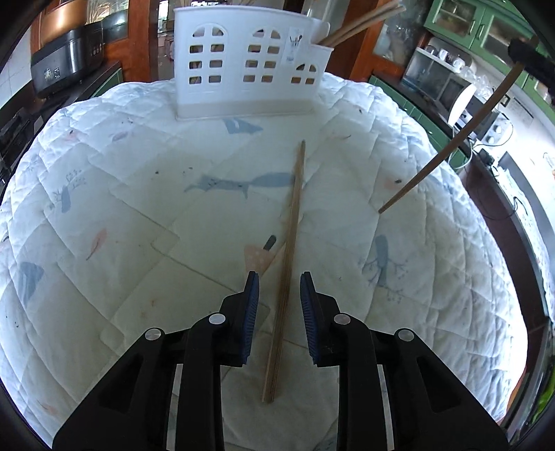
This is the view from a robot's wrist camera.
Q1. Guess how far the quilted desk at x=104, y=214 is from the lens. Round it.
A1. around 0.13 m

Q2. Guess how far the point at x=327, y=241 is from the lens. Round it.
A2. around 0.16 m

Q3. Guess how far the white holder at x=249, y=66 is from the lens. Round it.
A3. around 0.19 m

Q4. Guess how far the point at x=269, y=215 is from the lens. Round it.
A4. around 0.16 m

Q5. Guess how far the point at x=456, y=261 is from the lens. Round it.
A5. around 0.18 m

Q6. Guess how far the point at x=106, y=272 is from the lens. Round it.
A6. around 0.11 m

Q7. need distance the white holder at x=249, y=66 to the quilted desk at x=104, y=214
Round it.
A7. around 0.21 m

